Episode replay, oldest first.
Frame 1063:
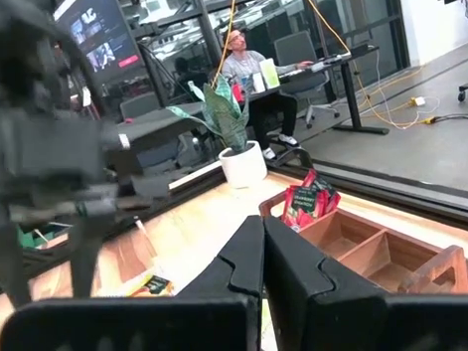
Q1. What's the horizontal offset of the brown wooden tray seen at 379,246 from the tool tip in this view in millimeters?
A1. right by 142

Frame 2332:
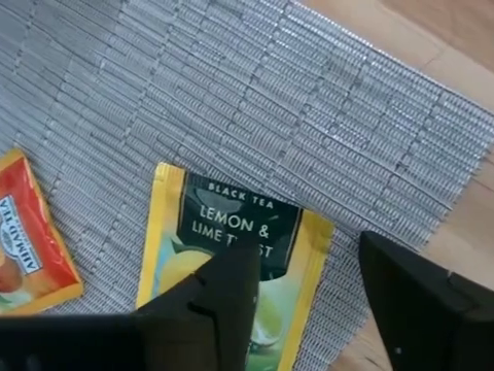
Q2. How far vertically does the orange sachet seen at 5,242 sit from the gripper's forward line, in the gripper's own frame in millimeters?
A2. down by 17

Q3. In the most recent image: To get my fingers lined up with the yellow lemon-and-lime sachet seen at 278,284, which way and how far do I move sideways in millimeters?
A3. left by 13

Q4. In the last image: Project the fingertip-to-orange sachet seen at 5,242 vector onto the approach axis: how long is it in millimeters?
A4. 28

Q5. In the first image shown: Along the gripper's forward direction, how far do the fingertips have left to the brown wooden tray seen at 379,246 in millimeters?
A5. 199

